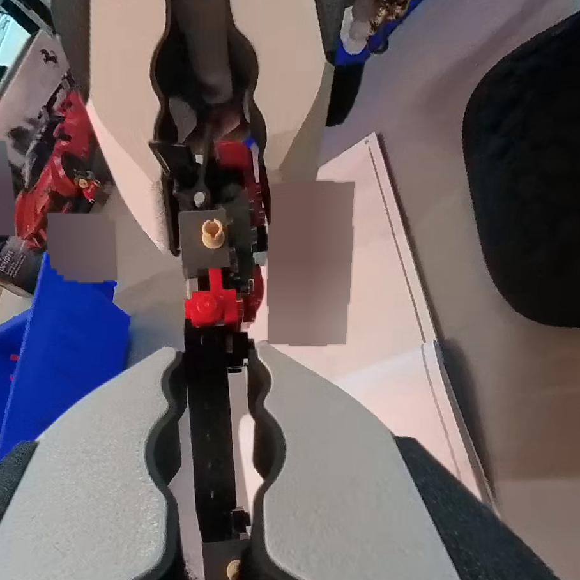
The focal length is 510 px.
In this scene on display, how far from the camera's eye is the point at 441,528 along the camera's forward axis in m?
0.075

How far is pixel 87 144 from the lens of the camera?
2.101 ft

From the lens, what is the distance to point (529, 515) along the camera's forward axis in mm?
223

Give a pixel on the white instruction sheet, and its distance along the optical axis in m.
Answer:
(384, 279), 0.334 m

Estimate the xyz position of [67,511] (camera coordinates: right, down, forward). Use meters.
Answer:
(-0.035, 0.035, 0.071)

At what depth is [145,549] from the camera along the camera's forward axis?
0.216 feet

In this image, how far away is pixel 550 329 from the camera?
10.41 inches

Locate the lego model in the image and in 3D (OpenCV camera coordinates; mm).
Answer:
[214, 279], at (-20, -1, 133)

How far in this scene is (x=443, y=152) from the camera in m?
0.364

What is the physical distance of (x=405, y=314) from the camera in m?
0.311

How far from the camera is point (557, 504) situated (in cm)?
22.0

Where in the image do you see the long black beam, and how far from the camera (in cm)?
(210,444), 12.6 cm

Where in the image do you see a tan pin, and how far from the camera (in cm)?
(232, 571), 11.9 cm
